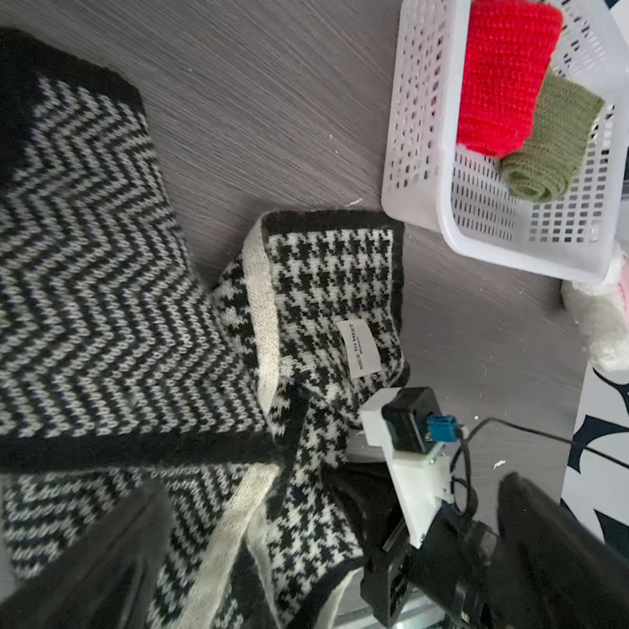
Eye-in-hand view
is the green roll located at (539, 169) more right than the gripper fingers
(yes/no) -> Yes
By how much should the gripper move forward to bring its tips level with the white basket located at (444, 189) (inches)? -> 7.2 in
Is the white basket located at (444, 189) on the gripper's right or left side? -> Right
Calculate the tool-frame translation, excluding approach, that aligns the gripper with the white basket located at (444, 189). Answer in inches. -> 3.2 in to the right / 1.8 in up
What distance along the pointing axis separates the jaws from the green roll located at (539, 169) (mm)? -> 362 mm
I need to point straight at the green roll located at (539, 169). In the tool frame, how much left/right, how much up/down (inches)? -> 9.6 in to the right / 1.3 in up
